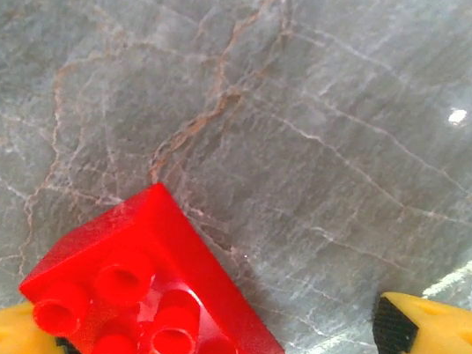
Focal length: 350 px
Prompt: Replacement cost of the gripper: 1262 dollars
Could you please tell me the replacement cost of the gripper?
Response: The replacement cost of the gripper is 1262 dollars.

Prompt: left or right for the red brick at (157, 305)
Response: Left.

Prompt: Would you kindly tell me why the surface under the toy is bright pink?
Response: It's actually grey, with brownish and pale veins.

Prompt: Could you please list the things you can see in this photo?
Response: Red toy brick, veined stone-like surface, yellow-and-black gripper fingers.

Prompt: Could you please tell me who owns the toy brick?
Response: Sorry, the photo can't tell me that.

